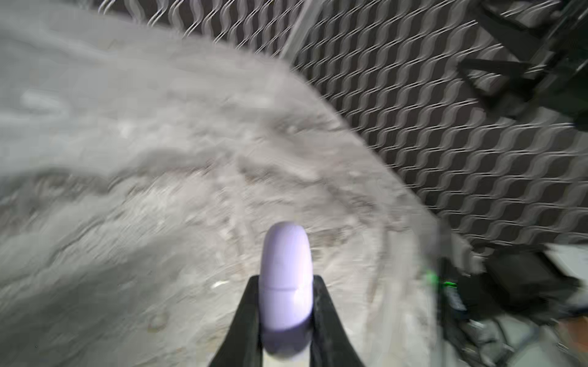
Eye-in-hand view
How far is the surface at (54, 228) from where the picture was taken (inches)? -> about 6.1in
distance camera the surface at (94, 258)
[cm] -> about 15.6cm
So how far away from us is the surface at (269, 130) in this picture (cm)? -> about 40.1cm
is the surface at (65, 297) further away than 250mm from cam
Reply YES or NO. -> NO
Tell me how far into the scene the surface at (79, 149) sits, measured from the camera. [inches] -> about 7.8in
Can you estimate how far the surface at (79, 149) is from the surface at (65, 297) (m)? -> about 0.127m
